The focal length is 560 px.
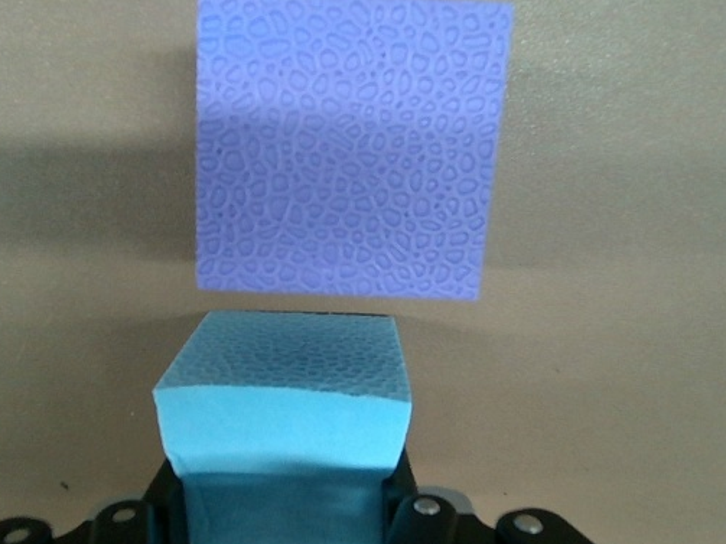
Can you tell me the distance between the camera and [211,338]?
0.150 m

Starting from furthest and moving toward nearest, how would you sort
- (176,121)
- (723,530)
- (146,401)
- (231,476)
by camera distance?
(723,530) → (146,401) → (176,121) → (231,476)

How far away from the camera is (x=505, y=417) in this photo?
0.195 meters

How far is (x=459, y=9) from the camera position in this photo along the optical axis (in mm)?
100

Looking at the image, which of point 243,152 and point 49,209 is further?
point 49,209

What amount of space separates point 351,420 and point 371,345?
1.25 inches

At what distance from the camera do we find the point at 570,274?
0.601 feet

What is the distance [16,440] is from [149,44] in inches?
5.38

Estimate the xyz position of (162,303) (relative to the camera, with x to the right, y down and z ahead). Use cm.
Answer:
(-6.3, 1.0, 17.3)

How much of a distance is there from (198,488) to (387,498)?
4.4cm

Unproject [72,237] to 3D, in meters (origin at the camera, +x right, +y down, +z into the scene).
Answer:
(-0.089, -0.011, 0.165)

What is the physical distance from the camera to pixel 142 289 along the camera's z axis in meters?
0.171

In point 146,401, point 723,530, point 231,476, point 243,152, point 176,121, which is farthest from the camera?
point 723,530

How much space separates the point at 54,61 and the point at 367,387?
126mm

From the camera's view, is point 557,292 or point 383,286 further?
point 557,292

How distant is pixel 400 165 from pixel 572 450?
143 mm

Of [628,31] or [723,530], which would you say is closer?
[628,31]

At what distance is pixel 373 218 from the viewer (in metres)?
0.107

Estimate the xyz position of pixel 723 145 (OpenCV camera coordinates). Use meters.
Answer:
(0.110, -0.039, 0.177)

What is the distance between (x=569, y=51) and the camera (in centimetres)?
16.5

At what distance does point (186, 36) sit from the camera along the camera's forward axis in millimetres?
154

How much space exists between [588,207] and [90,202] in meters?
0.153

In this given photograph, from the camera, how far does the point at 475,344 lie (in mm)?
186
